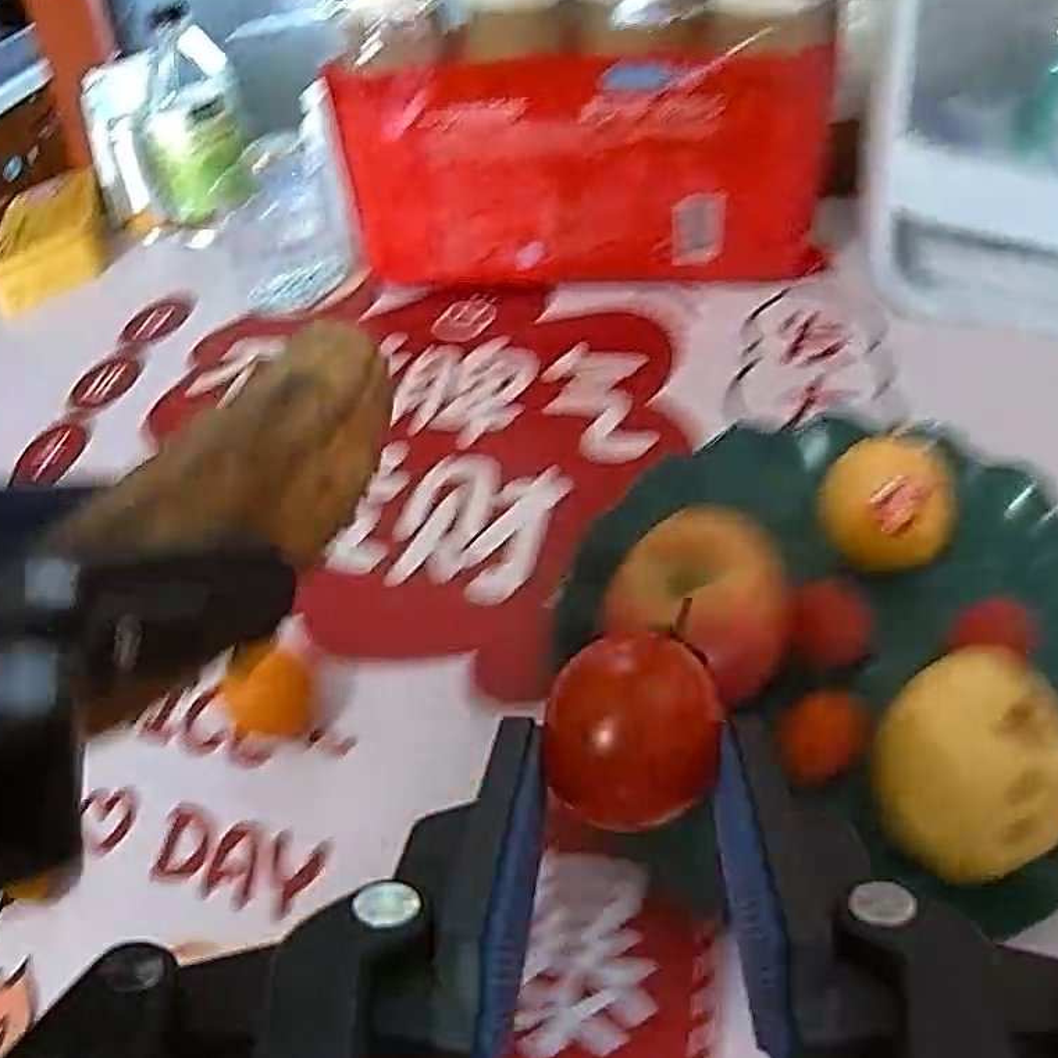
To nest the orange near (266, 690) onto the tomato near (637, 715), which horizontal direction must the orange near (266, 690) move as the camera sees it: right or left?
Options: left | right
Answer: right
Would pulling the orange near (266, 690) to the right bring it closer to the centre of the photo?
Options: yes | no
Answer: yes
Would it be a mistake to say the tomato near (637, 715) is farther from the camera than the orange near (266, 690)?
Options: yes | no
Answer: yes
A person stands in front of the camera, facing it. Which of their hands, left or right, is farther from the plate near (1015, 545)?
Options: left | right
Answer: right
